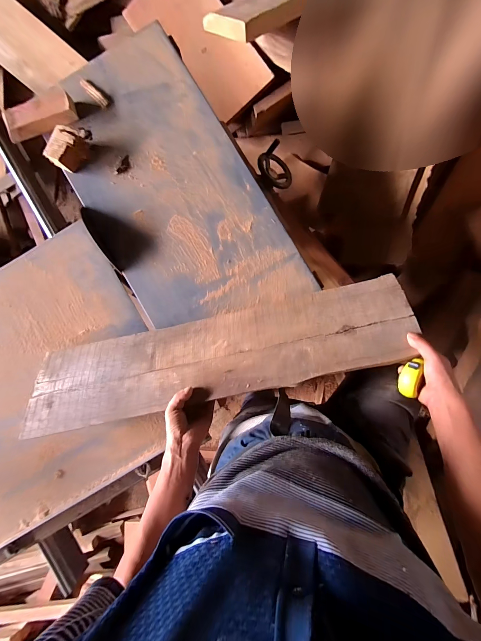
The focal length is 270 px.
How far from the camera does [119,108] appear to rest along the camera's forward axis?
680 mm

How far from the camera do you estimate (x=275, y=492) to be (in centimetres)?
30.8

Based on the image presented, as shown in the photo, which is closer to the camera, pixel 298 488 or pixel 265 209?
pixel 298 488

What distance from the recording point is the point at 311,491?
1.024 ft

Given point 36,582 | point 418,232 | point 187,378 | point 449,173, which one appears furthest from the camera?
point 36,582

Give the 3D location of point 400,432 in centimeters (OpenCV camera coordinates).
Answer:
(31.3, 21.9, 53.2)

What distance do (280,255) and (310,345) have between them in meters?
0.235

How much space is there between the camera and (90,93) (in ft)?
2.201

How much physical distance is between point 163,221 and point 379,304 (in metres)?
0.538

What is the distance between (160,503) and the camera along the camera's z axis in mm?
435

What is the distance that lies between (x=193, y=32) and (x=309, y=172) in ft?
2.160

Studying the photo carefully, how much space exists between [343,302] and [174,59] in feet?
2.376

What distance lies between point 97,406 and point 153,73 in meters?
0.800

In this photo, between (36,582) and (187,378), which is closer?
(187,378)

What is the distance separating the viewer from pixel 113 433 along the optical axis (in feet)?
2.167

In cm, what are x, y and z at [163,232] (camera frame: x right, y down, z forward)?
(-19.1, -21.7, 66.9)

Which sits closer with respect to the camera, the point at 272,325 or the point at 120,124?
the point at 272,325

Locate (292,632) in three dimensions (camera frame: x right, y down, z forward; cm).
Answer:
(3.4, 20.3, 17.7)

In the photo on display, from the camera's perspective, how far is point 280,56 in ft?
3.115

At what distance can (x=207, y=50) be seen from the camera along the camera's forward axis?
39.62 inches

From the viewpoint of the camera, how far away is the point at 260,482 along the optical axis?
316mm

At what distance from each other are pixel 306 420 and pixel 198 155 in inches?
25.72

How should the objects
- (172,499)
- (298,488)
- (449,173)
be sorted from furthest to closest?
(449,173), (172,499), (298,488)
